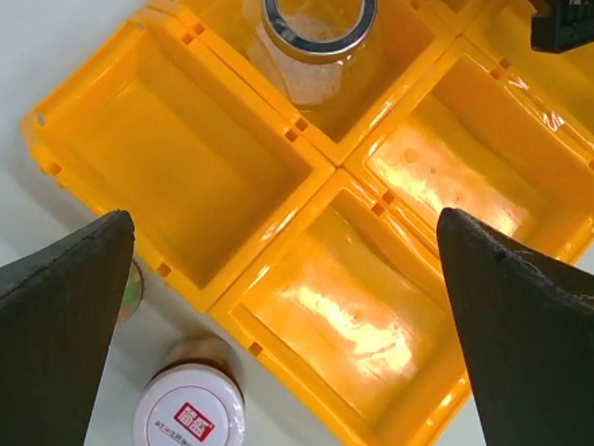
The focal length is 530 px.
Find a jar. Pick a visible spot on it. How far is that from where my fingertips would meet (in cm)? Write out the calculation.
Where the fingertips would meet: pixel (283, 224), depth ≈ 14.9 cm
Jar: pixel (187, 423), depth ≈ 28.1 cm
Forward = object depth - fingertip depth = 28.1 - 14.9 = 13.2 cm
Right of the fingertips ≈ -5.3 cm
Down from the fingertips ≈ 12.3 cm
Straight-line distance = √(forward² + right² + down²) = √(13.2² + (-5.3)² + 12.3²) = 18.8 cm
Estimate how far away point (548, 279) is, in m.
0.093
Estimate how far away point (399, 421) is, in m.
0.366
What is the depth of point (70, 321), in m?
0.108
